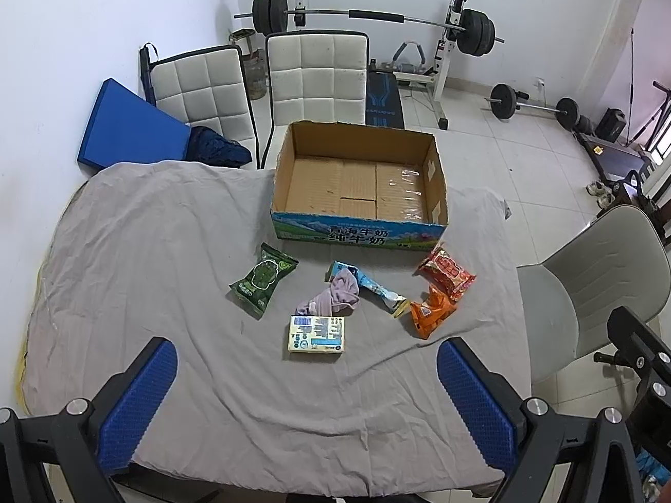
Question: Seen from the reverse side of a transparent slide of this photo, which side of the cream tissue pack is the red packet at (446, 271) on: right or left?
Answer: left

Question: If you walked around to the far side and faced the camera, would the cream tissue pack be on your left or right relative to the orange packet at (430, 313)?
Answer: right

Question: To wedge a folded napkin into the gap between the red packet at (446, 271) and the green packet at (263, 280), which side of the green packet at (263, 280) should it go against, from the camera's view: right or left?
Answer: right

Question: Suppose a detector swapped the horizontal pixel positions of the green packet at (263, 280) and the orange packet at (430, 313), with x growing rightward. Would the x-value it gives the orange packet at (430, 313) be too large or too small?
Answer: too small

